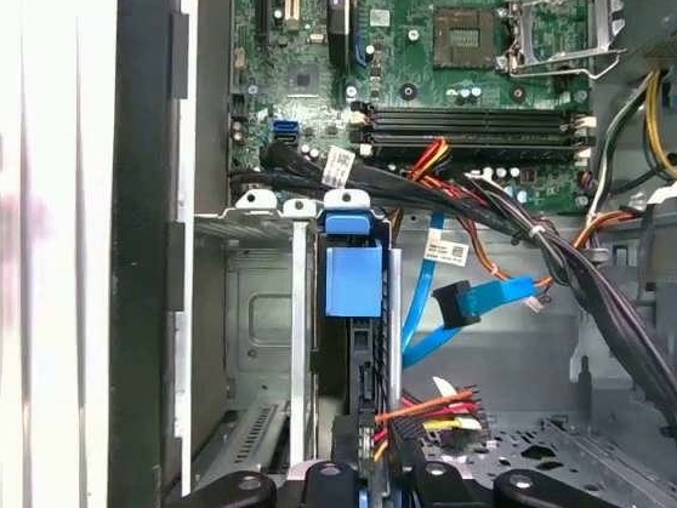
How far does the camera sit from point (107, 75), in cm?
about 34.4 cm
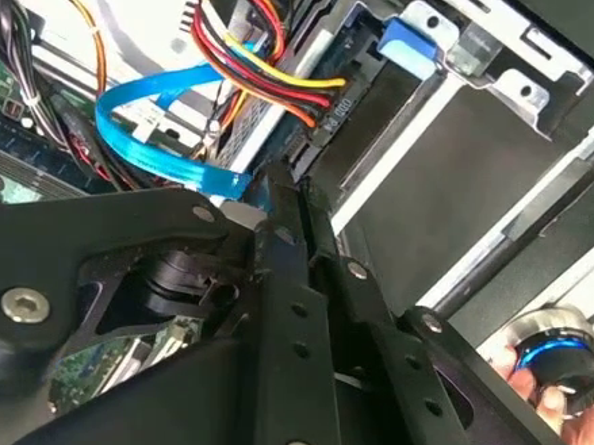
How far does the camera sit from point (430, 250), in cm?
about 23.7 cm
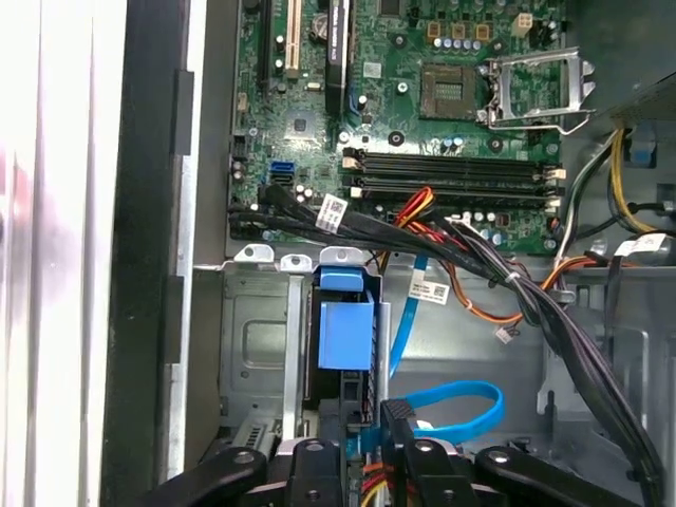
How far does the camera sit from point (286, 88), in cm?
about 30.7 cm
